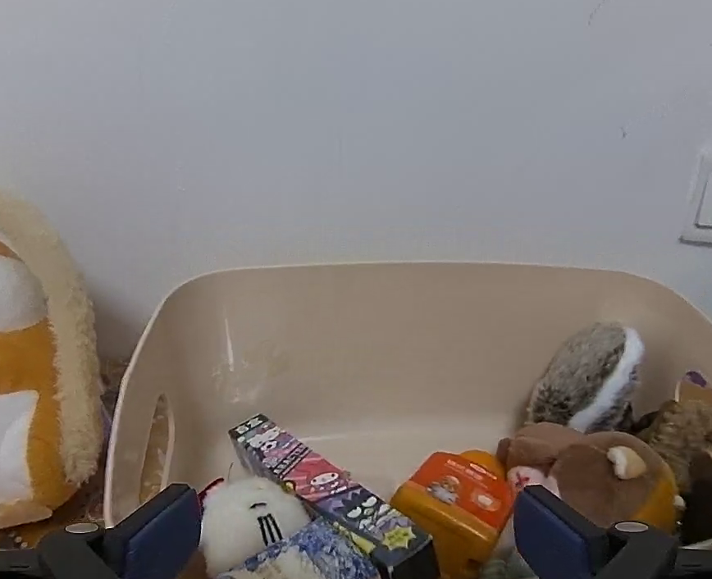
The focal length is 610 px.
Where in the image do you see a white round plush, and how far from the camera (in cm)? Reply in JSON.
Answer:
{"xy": [256, 515], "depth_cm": 25.6}

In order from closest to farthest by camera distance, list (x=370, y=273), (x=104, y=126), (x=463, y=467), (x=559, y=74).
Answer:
(x=463, y=467)
(x=370, y=273)
(x=104, y=126)
(x=559, y=74)

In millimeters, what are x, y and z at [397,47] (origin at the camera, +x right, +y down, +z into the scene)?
(27, -161, 385)

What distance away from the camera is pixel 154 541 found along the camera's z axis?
0.354 ft

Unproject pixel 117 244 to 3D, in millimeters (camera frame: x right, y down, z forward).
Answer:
(-167, -34, 408)

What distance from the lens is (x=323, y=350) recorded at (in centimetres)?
35.3

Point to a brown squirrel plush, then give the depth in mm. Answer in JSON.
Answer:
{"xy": [599, 468], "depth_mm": 245}

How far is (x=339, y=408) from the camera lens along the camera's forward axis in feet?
1.222

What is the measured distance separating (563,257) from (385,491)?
0.259 metres

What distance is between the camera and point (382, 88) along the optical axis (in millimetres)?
396

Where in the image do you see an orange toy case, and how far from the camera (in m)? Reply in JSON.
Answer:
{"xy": [455, 505], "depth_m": 0.265}

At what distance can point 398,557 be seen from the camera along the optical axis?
0.228 metres

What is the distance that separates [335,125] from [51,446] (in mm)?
267

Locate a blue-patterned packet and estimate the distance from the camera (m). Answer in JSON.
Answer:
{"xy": [308, 563], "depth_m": 0.221}

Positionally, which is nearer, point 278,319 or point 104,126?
point 278,319

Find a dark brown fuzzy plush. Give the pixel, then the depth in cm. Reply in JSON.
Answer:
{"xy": [701, 435], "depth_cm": 27.0}

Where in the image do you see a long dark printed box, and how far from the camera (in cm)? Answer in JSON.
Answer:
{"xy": [332, 497], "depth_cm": 26.8}

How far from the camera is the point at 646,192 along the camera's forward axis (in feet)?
1.559

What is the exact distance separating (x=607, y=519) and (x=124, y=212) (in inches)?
13.73

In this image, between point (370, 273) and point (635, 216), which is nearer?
point (370, 273)

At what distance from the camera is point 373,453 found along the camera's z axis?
0.367 m

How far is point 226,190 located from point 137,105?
3.37 inches

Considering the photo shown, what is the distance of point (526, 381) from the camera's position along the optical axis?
0.381 m
